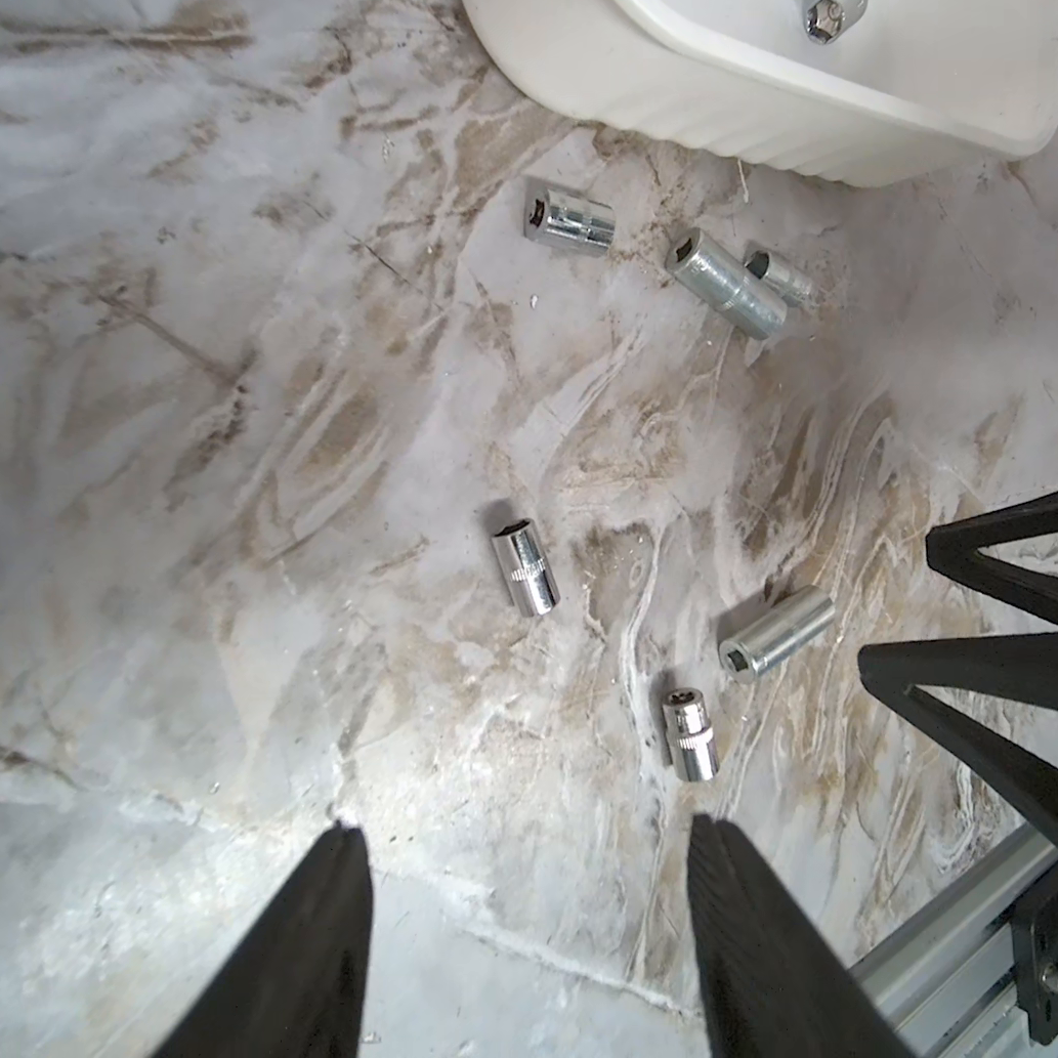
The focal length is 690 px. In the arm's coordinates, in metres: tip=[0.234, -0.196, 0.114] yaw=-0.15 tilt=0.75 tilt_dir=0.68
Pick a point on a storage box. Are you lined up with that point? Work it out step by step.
Storage box: at (733, 75)
Going straight down, the gripper lands at: (330, 698)
Offset right in the picture ≈ 0.081 m
Offset up in the picture ≈ 0.148 m
Picture right, in the arm's axes = (cos(yaw), sin(yaw)) = (cos(-0.15), sin(-0.15)) = (0.989, -0.149)
Picture up, in the arm's axes = (-sin(yaw), cos(yaw)) = (0.149, 0.989)
Move = offset right × picture right + offset up × picture up = 0.081 × (0.989, -0.149) + 0.148 × (0.149, 0.989) = (0.102, 0.134) m
Goal = tip + move = (0.234, -0.196) + (0.102, 0.134) = (0.336, -0.062) m
Distance to move = √(0.102² + 0.134²) = 0.168 m
Lined up (within 0.02 m)? 0.168 ≥ 0.02, so no
